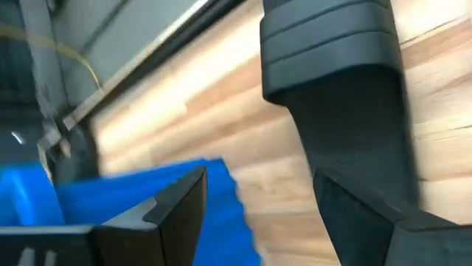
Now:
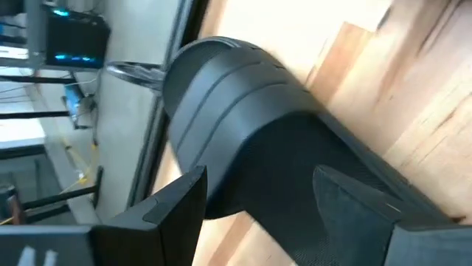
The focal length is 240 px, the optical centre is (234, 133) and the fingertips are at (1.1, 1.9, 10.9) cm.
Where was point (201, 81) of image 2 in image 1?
out of view
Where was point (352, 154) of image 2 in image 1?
[401, 114]
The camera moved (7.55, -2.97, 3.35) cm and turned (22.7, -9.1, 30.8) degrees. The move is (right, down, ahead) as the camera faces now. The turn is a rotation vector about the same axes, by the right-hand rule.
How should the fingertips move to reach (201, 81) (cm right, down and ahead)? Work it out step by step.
In image 1: out of view, so can't triangulate
Estimated depth: about 14.2 cm
Right of the camera = (x - centre x) * depth / focal length = (201 - 234) * 14.2 / 240 = -2.0 cm
Down from the camera = (y - centre y) * depth / focal length = (81 - 133) * 14.2 / 240 = -3.1 cm
Offset = (right, down, depth) - fingertips = (-2.0, -3.1, 14.2) - (1.1, 1.9, 10.9) = (-3.1, -5.0, 3.3) cm
Between the fingers? no
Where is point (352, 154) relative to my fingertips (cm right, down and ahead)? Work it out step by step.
In image 1: (401, 114)
Lens distortion: small
Corrected for the turn = (401, 114) rotated by (-22.7, 9.1, -30.8) degrees = (445, 106)
Shift in x = 445 - 352 = 93 px
Pixels from centre = 445 - 234 = 211 px
Depth = (focal length * move right - pixels from centre * move ahead) / shift = (240 * 7.55 - 211 * 3.35) / 93 = (1812 - 706.85) / 93 = 1105.15 / 93 = 11.9 cm
Right of the camera = (x - centre x) * depth / focal length = (352 - 234) * 11.9 / 240 = 5.9 cm
Down from the camera = (y - centre y) * depth / focal length = (154 - 133) * 11.9 / 240 = 1.0 cm
Offset = (right, down, depth) - fingertips = (5.9, 1.0, 11.9) - (1.1, 1.9, 10.9) = (4.8, -0.9, 1.0) cm
Between the fingers? maybe
